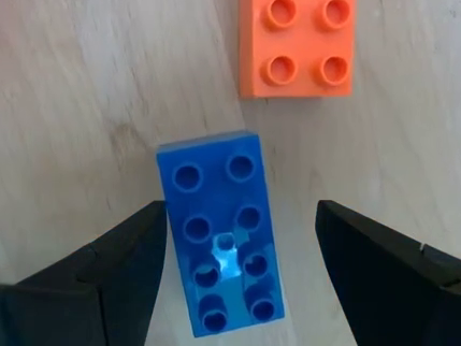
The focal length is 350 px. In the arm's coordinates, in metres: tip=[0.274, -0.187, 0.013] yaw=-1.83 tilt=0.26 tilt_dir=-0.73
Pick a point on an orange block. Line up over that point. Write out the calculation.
Orange block: at (294, 25)
Going straight down, the gripper lands at: (241, 213)
Offset right in the picture ~ 0.013 m
Offset up in the picture ~ 0.055 m
Picture right, in the arm's axes = (cos(yaw), sin(yaw)) = (cos(-1.83), sin(-1.83)) = (-0.256, -0.967)
Picture up, in the arm's axes = (-sin(yaw), cos(yaw)) = (0.967, -0.256)
Move = offset right * picture right + offset up * picture up = 0.013 * (-0.256, -0.967) + 0.055 * (0.967, -0.256) = (0.050, -0.027) m
Goal = tip + move = (0.274, -0.187) + (0.050, -0.027) = (0.324, -0.214) m
Length of the move = sqrt(0.050**2 + (-0.027)**2) = 0.057 m
Already lined up (within 0.02 m)? 0.057 >= 0.02, so no
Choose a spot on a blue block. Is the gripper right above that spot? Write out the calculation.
Blue block: at (217, 232)
Going straight down, the gripper lands at: (241, 213)
Offset right in the picture ~ -0.008 m
Offset up in the picture ~ -0.004 m
Picture right, in the arm's axes = (cos(yaw), sin(yaw)) = (cos(-1.83), sin(-1.83)) = (-0.256, -0.967)
Picture up, in the arm's axes = (-sin(yaw), cos(yaw)) = (0.967, -0.256)
Move = offset right * picture right + offset up * picture up = -0.008 * (-0.256, -0.967) + (-0.004) * (0.967, -0.256) = (-0.002, 0.009) m
Goal = tip + move = (0.274, -0.187) + (-0.002, 0.009) = (0.272, -0.178) m
Length of the move = sqrt((-0.002)**2 + 0.009**2) = 0.009 m
Lined up (within 0.02 m)? 0.009 < 0.02, so yes
